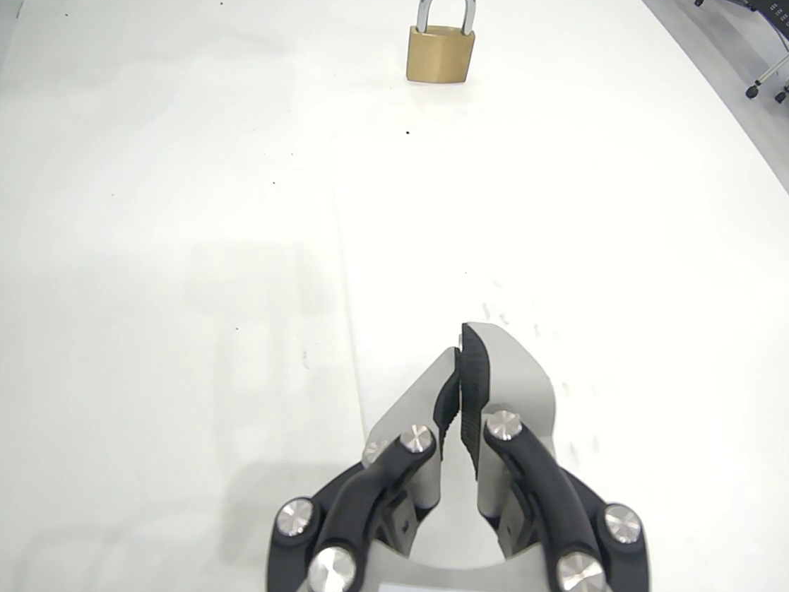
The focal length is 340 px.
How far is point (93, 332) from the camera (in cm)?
14.9
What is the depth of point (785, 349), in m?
0.226
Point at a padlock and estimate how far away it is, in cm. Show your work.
Position in the image: (441, 52)
Opposite edges: (410, 32), (474, 38)
Size in the image = sqrt((474 - 410)^2 + (38 - 32)^2) = 64 px
True size: about 4.4 cm
Depth = focal length * true size / size in the image = 340 * 4.4 / 64 = 23.4 cm
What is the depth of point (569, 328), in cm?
19.5
